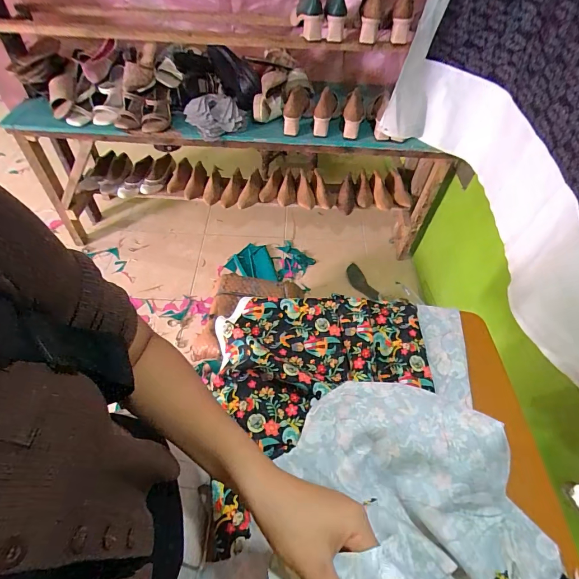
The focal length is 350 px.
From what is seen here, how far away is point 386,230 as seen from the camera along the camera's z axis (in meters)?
1.676

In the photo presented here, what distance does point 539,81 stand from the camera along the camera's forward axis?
0.842m

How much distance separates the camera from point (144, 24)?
1.097 meters

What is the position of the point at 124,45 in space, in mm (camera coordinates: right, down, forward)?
(-564, -834, 1193)

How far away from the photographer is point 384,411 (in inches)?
19.19

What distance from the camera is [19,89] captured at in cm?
113.9

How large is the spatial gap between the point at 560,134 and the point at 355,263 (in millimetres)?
953

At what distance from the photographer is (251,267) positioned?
160.8 cm

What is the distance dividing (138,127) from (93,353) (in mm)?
1110

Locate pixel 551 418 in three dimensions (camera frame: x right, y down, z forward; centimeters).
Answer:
(61.5, 30.1, 81.7)

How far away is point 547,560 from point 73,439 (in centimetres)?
58.4

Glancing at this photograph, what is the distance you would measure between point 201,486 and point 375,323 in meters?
0.382

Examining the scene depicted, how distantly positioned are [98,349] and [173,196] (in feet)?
4.328

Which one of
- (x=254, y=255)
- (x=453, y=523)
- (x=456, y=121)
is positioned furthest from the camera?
(x=254, y=255)

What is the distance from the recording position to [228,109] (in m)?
1.178

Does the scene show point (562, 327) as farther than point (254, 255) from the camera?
No

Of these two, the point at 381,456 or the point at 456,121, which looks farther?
the point at 456,121

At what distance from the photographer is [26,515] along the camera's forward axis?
0.182 meters

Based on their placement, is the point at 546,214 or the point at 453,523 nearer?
the point at 453,523

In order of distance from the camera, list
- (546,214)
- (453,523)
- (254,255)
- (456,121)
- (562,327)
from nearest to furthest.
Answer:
(453,523) → (562,327) → (546,214) → (456,121) → (254,255)

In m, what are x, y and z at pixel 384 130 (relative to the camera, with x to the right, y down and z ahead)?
(0.311, -0.521, 1.141)

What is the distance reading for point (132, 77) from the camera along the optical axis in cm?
118.4

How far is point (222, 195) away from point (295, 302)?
1.076 metres
